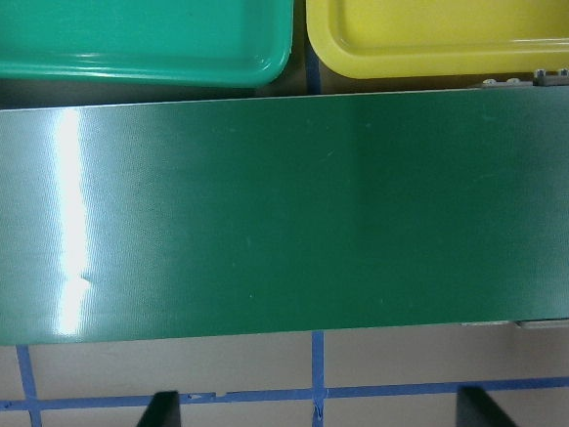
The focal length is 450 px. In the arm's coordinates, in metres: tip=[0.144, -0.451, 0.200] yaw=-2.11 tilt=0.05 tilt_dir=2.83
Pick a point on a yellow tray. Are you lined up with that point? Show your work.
Yellow tray: pixel (363, 38)
Going straight down, the gripper lands at: (297, 289)
Offset right in the picture ≈ 0.053 m
Offset up in the picture ≈ 0.167 m
Picture right, in the arm's axes = (cos(yaw), sin(yaw)) = (cos(-2.11), sin(-2.11)) = (-0.513, -0.858)
Picture up, in the arm's axes = (-sin(yaw), cos(yaw)) = (0.858, -0.513)
Move = offset right * picture right + offset up * picture up = 0.053 * (-0.513, -0.858) + 0.167 * (0.858, -0.513) = (0.116, -0.131) m
Target = tip + move = (0.144, -0.451) + (0.116, -0.131) = (0.260, -0.582) m
Length of the move = sqrt(0.116^2 + (-0.131)^2) = 0.175 m
Lined up (within 0.02 m)? 0.175 >= 0.02, so no
